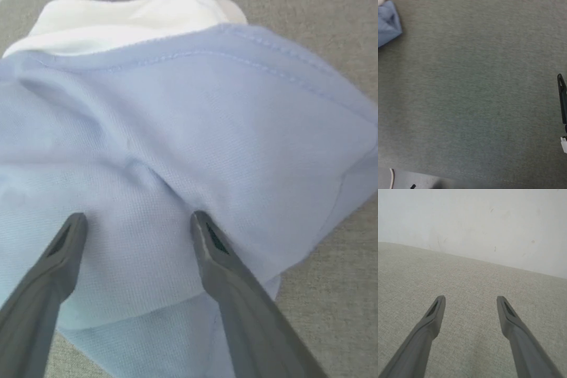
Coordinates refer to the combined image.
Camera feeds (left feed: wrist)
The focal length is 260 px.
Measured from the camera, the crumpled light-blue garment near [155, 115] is thirteen centimetres away.
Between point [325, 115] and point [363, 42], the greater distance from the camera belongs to point [363, 42].
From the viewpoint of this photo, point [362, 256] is fourteen centimetres away.
